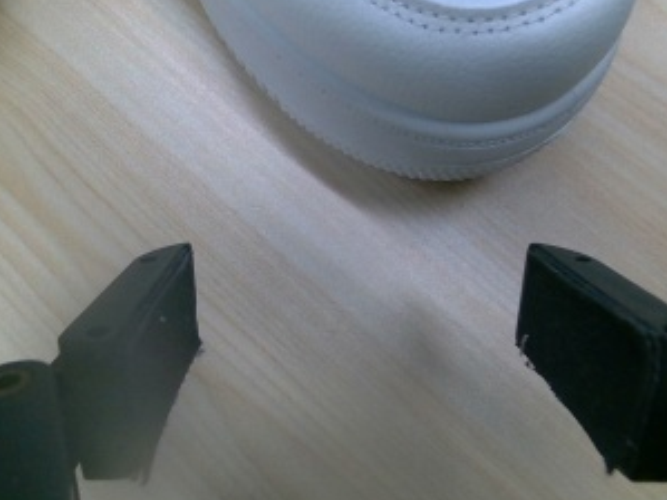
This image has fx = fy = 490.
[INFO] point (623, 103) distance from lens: 0.156 metres
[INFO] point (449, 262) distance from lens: 0.142 metres
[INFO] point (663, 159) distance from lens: 0.154 metres
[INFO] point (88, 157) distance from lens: 0.139 metres
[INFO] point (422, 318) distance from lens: 0.139 metres
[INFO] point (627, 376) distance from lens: 0.072 metres
